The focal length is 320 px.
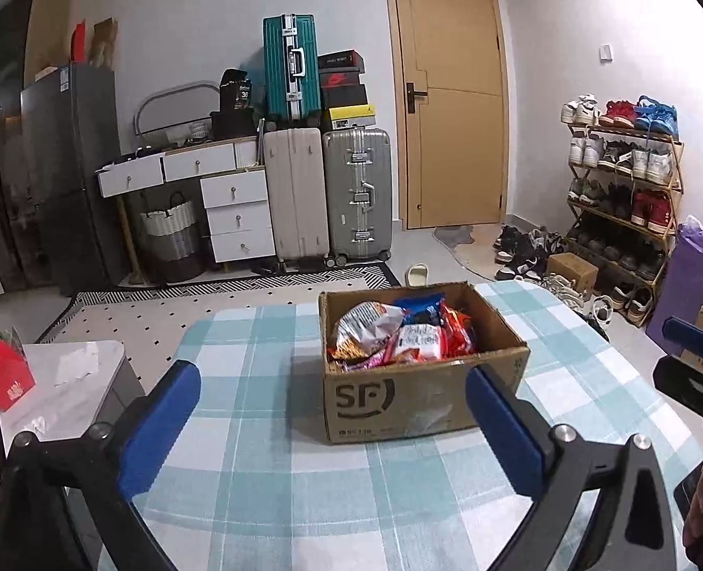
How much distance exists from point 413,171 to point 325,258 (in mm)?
1206

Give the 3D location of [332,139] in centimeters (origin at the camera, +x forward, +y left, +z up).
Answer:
(167.8, 9.9, 83.0)

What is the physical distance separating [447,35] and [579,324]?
9.149 feet

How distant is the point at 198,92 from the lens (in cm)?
181.9

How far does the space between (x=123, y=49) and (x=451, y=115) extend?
2.891 m

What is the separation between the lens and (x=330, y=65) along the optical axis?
5.624 ft

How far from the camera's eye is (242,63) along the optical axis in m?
1.805

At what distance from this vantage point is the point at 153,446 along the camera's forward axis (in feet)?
0.217

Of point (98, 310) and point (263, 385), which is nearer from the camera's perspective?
point (263, 385)

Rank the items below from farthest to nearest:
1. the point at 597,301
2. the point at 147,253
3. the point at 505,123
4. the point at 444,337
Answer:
the point at 505,123
the point at 147,253
the point at 597,301
the point at 444,337

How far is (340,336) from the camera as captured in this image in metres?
0.405

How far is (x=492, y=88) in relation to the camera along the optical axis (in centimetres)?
240.6

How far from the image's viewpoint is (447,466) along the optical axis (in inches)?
12.93

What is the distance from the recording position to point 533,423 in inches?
2.74

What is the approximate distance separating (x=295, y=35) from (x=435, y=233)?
192.2 centimetres

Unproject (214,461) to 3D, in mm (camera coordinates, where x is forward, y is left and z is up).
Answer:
(334, 169, -226)

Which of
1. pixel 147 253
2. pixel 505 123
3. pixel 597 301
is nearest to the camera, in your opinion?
pixel 597 301

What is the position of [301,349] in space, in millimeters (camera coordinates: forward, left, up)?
(547, 86, -112)

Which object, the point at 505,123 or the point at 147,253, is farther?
the point at 505,123

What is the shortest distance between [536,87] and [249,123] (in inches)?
100.91

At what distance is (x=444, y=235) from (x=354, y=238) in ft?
3.395

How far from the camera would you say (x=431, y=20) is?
1993mm

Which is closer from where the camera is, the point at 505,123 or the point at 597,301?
the point at 597,301
